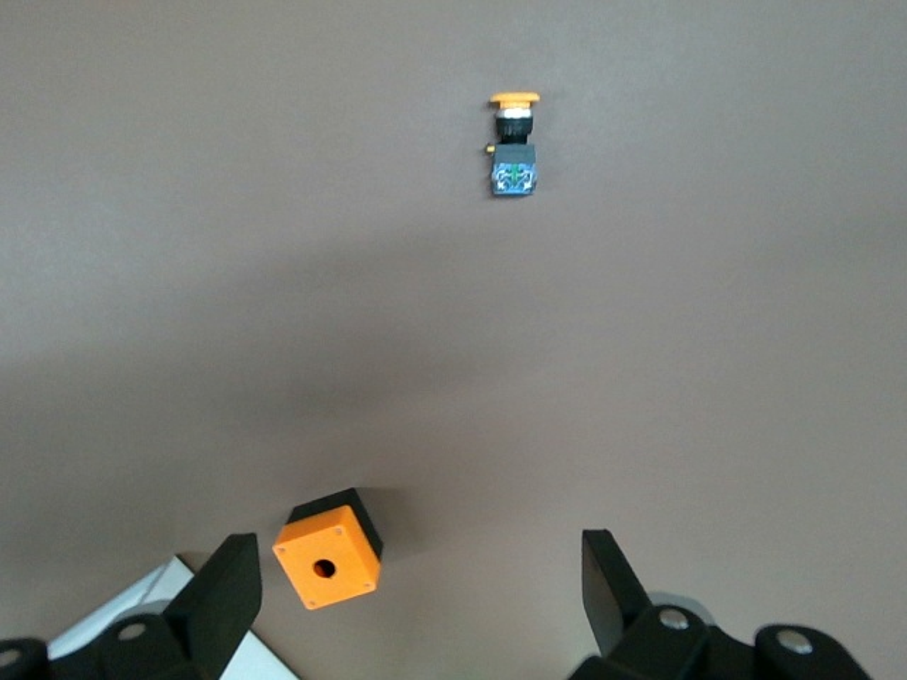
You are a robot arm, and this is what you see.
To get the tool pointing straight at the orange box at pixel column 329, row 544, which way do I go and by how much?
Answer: left: 0.102 m; down: 0.162 m
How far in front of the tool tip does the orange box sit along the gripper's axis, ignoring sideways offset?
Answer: approx. 0.317 m
